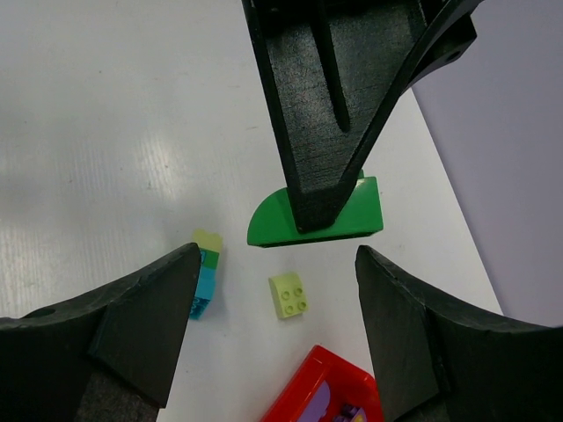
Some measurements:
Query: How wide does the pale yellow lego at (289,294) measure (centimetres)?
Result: 3.5 cm
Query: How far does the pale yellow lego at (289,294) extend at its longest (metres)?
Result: 0.049 m
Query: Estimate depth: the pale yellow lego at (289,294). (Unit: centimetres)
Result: 38.2 cm
